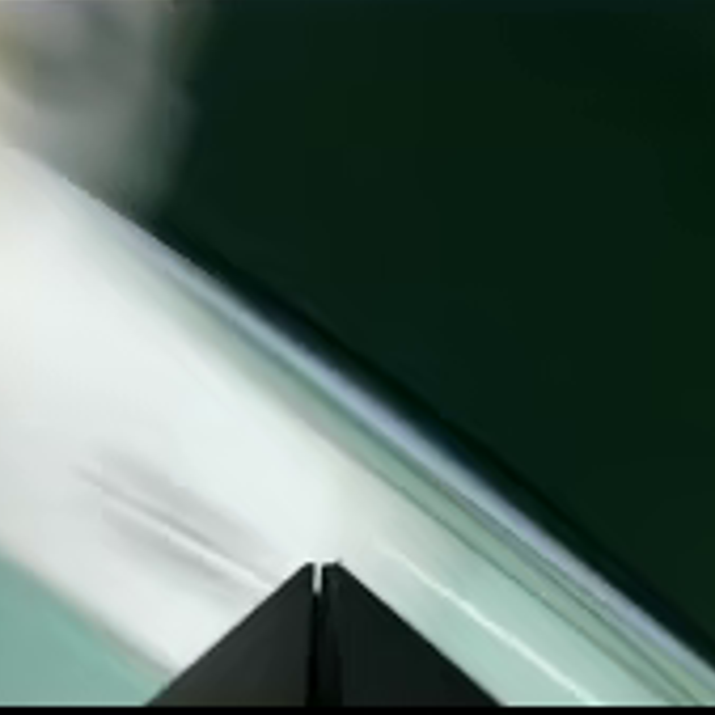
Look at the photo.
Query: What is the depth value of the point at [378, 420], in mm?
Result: 332
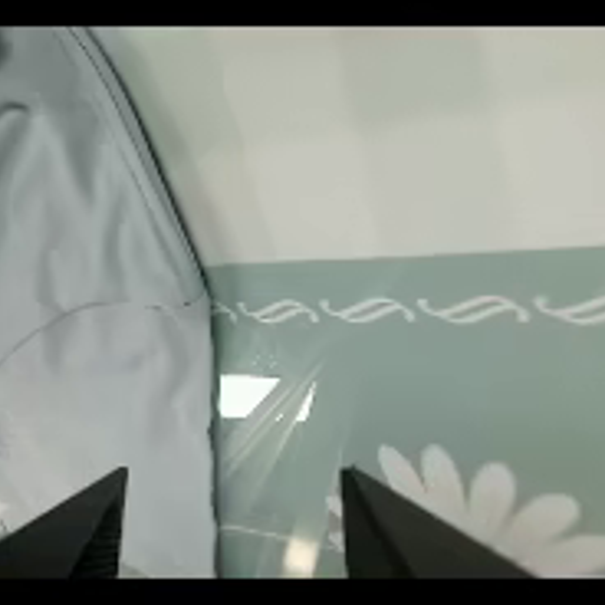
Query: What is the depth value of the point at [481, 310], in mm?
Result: 243
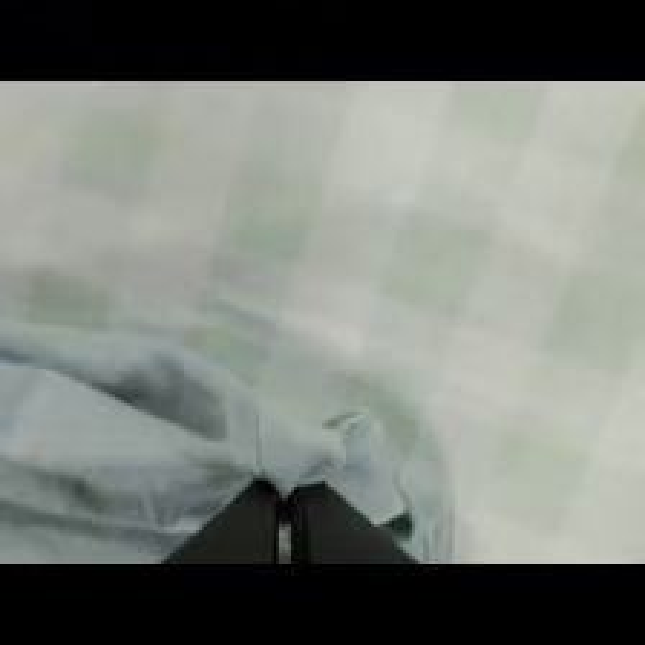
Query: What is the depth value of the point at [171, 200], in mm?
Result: 305
